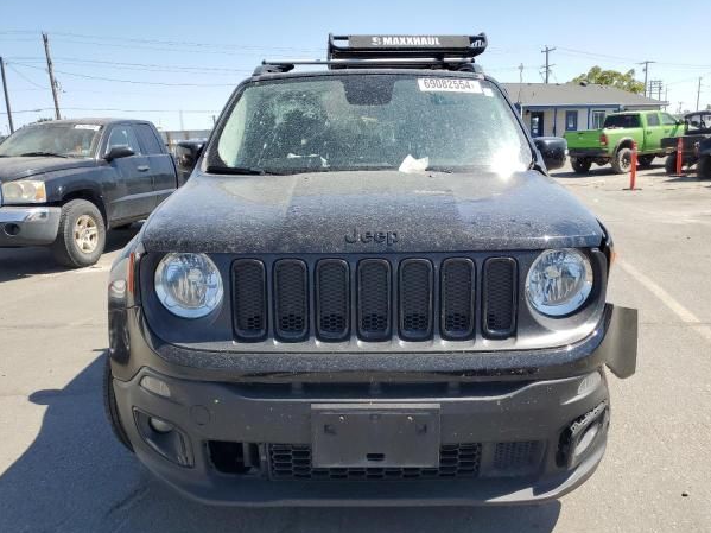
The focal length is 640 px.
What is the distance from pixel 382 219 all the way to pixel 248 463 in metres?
1.00

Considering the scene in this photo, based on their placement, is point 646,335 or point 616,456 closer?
point 616,456

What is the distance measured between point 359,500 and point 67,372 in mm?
3130

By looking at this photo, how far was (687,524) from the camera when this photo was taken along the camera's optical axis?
104 inches

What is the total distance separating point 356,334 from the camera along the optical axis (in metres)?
2.21

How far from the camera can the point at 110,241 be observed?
10.4m

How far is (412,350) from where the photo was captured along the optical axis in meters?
2.16

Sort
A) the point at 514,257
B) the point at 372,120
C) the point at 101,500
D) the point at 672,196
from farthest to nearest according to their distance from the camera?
the point at 672,196 → the point at 372,120 → the point at 101,500 → the point at 514,257

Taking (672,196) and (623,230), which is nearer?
(623,230)

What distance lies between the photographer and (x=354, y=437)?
6.94 ft

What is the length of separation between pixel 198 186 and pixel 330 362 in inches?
49.2

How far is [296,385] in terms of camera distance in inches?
84.6

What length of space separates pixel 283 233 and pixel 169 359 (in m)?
0.58

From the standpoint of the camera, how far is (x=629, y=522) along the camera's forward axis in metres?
2.66

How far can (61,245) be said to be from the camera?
307 inches

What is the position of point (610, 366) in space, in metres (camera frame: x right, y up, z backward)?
(0.94, -0.37, -2.35)

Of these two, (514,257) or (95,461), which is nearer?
(514,257)

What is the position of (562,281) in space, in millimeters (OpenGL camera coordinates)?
(742, -55, -2281)

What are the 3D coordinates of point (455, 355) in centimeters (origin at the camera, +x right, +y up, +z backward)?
(34, -30, -216)

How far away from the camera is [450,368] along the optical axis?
2.13 m

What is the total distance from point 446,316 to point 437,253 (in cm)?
23

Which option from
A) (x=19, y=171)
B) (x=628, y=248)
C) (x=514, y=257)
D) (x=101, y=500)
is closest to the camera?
(x=514, y=257)

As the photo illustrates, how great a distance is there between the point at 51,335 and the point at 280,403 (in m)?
4.05
